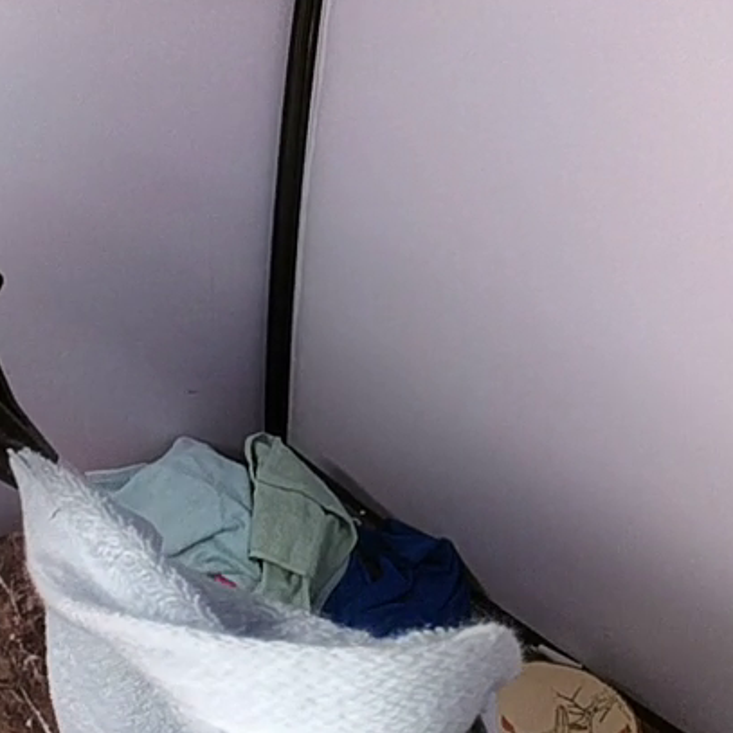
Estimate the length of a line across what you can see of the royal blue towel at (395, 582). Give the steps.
Actual span: about 16.1 cm
Edges: (348, 564), (469, 612)
Span in pixels = sqrt((469 - 348)^2 + (612 - 564)^2) = 130 px
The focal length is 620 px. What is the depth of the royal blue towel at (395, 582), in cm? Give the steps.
Depth = focal length * actual span / span in pixels = 620 * 16.1 / 130 = 76.8 cm
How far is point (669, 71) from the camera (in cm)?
48.0
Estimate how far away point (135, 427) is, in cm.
86.1
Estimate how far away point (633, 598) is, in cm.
61.9
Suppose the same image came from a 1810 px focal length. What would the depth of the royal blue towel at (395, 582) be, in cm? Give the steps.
Depth = focal length * actual span / span in pixels = 1810 * 16.1 / 130 = 224.2 cm
